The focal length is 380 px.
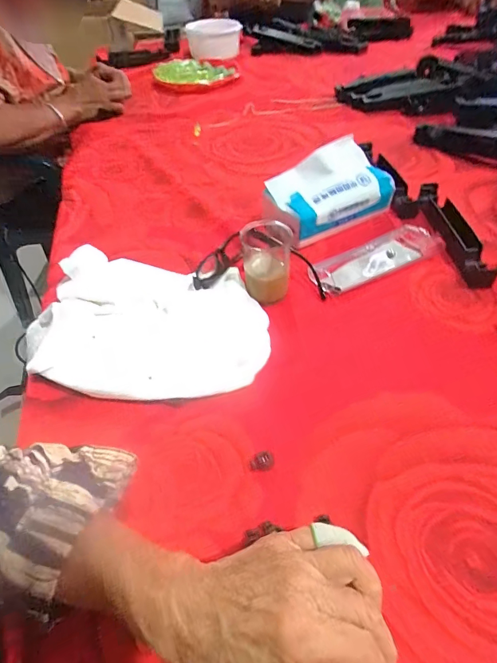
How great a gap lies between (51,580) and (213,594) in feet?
0.326

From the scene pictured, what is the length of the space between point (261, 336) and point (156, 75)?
0.886 m

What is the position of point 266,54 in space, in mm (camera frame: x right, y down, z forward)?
(51, -784, 1079)

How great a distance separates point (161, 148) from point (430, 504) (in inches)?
29.30

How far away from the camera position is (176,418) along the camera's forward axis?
346mm

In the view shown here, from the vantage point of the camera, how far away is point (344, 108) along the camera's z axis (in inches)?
30.64

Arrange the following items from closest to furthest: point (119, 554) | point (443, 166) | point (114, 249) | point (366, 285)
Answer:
1. point (119, 554)
2. point (366, 285)
3. point (114, 249)
4. point (443, 166)

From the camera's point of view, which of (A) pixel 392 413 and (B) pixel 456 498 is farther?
(A) pixel 392 413

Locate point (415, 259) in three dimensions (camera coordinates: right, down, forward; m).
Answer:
(0.202, -0.087, 0.461)

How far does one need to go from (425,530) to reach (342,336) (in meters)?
0.187

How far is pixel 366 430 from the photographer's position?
0.326 m

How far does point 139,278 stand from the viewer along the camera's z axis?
437 millimetres

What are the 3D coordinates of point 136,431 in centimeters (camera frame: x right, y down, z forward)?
(-10.0, 8.9, 34.0)

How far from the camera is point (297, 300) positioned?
0.432 meters

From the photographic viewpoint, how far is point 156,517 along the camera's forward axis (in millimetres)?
293

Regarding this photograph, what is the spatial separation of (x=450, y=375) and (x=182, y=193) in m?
0.475

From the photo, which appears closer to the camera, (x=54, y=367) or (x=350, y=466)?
(x=350, y=466)

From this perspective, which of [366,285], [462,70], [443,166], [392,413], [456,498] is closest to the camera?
[456,498]

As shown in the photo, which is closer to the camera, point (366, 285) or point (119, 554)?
point (119, 554)

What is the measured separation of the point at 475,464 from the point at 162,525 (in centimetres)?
24.7

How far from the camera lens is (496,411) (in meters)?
0.326

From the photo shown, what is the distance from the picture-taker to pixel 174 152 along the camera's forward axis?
729 mm

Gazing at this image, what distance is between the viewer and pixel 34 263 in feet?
3.168
